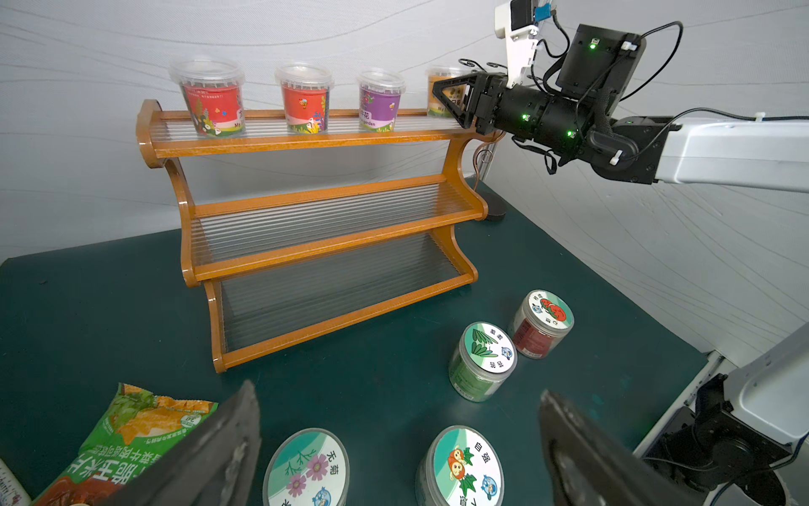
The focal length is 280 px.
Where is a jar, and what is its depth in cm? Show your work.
Pixel: (484, 357)
Opposite edges: (460, 393), (502, 330)
Span in pixels = √((502 − 460)² + (393 − 330)²) = 76 px
Physical span ≈ 11.3 cm
Depth = focal length × physical span ÷ span in pixels = 280 × 11.3 ÷ 76 = 41.6 cm
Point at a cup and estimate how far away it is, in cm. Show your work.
Pixel: (380, 83)
Opposite edges: (360, 99), (400, 99)
Span in pixels = 400 − 360 = 40 px
Physical span ≈ 5.4 cm
Depth = focal length × physical span ÷ span in pixels = 280 × 5.4 ÷ 40 = 37.8 cm
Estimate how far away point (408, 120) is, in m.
0.461
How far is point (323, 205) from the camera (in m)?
0.493
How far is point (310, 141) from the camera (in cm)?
35.0
